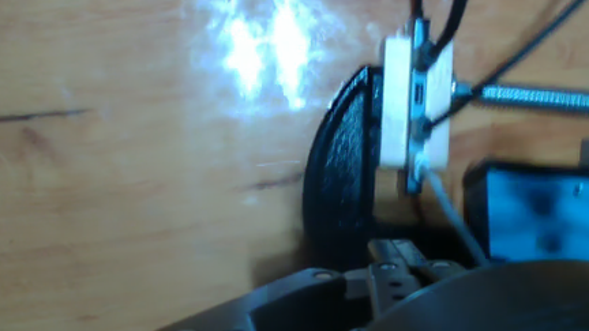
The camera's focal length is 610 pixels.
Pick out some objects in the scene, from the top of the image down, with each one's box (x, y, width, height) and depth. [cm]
1. white plastic block: [379, 37, 33, 132], 35.1 cm
2. white plastic block: [423, 42, 30, 128], 34.8 cm

